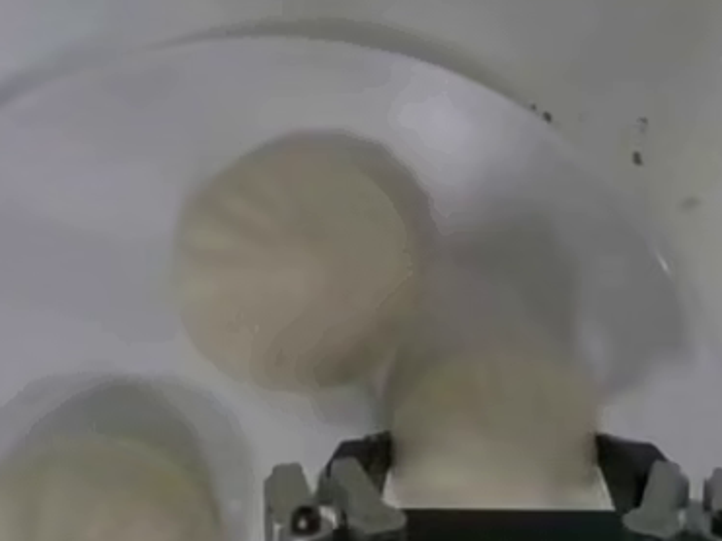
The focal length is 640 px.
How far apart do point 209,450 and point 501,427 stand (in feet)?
0.325

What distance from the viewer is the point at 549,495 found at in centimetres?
20.5

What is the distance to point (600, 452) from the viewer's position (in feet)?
0.686

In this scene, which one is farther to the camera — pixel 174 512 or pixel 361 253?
pixel 361 253

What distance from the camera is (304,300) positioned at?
224 millimetres

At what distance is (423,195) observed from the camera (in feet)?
0.772

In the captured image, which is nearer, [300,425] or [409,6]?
[300,425]

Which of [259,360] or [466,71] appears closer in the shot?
[259,360]

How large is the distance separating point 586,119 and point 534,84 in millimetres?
27

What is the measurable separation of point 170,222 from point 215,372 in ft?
0.172

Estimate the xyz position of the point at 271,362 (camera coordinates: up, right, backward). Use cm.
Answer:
(-3.2, -2.9, -22.3)

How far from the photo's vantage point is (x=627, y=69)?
26.5 centimetres

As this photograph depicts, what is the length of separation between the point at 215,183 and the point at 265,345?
0.187 ft

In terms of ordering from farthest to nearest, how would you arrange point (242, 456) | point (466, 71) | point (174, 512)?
point (466, 71) → point (242, 456) → point (174, 512)

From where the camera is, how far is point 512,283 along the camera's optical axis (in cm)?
23.9

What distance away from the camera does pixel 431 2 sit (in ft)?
0.843

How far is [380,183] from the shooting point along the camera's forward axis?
0.233 meters

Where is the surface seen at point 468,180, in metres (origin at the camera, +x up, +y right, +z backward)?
(0.033, 0.040, -0.235)

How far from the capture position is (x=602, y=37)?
0.265m

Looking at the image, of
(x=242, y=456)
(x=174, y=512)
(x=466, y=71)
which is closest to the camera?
(x=174, y=512)

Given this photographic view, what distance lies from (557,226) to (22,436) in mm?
194

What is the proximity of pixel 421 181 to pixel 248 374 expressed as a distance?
91mm

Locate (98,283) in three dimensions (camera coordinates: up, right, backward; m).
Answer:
(-0.004, -0.083, -0.222)
